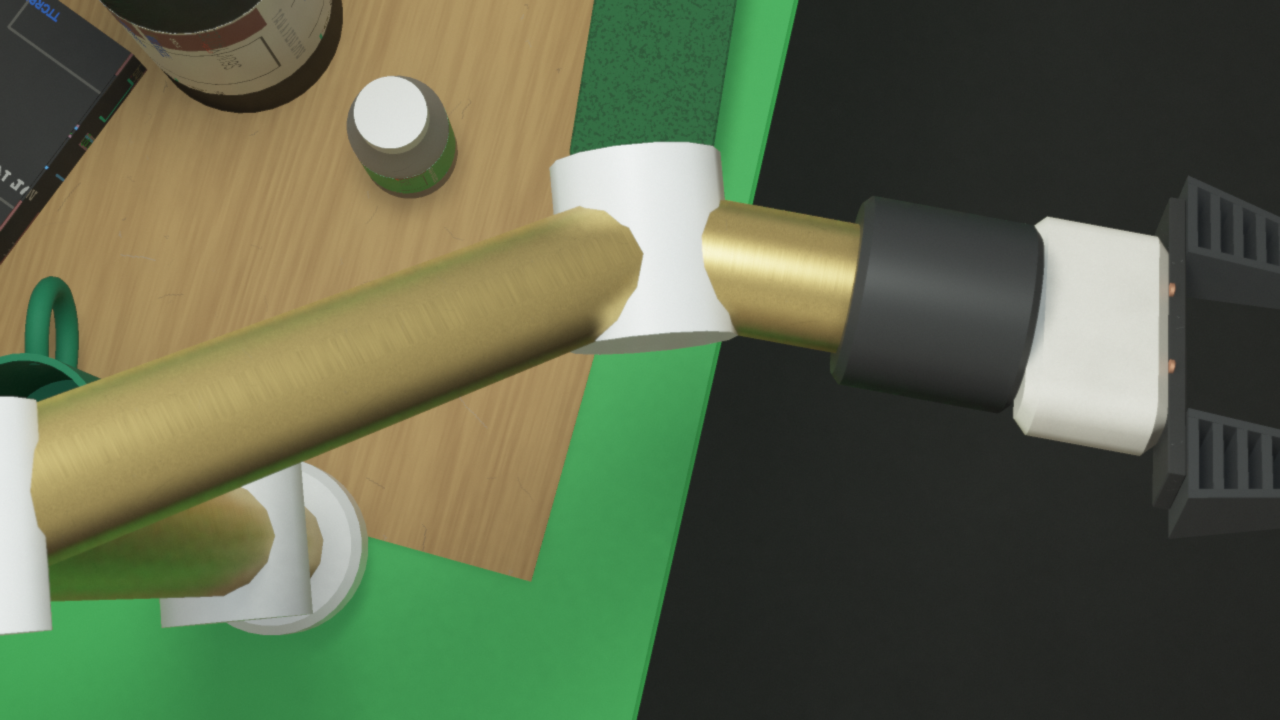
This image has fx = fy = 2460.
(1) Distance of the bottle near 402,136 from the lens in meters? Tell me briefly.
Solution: 1.012 m or so.
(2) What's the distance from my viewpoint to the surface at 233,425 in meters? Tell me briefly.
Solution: Roughly 0.705 m from the viewpoint.
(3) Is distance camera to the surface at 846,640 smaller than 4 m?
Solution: Yes
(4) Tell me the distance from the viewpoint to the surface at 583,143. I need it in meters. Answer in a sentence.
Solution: The depth is 1.063 m.
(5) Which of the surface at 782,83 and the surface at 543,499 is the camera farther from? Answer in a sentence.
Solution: It's the surface at 782,83.
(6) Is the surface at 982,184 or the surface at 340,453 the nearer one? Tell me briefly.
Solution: the surface at 340,453
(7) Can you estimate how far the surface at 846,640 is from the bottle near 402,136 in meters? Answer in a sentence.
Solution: They're about 0.929 m apart.
